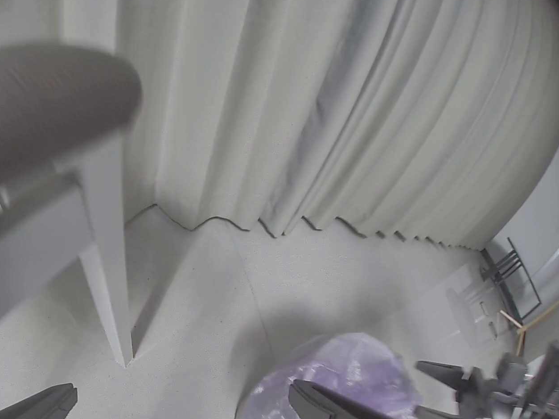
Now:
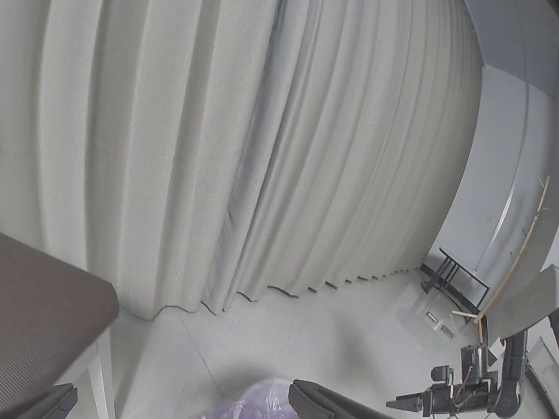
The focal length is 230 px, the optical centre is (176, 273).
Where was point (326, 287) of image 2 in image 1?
[395, 237]
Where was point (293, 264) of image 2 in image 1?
[371, 198]
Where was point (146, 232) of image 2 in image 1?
[203, 105]
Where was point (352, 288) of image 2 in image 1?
[418, 247]
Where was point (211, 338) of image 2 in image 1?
[263, 264]
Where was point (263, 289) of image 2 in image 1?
[330, 219]
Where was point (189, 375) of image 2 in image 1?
[232, 305]
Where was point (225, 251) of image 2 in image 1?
[303, 154]
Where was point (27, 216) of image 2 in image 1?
hidden
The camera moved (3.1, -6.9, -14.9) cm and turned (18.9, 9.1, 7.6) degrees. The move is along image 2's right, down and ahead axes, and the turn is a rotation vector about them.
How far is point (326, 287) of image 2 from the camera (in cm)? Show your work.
Same point in image 1: (395, 237)
Lens distortion: too large to triangulate
Depth by eye ~ 122.1 cm
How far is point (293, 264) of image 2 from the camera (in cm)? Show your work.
Same point in image 1: (371, 198)
Lens distortion: too large to triangulate
Depth by eye ~ 97.1 cm
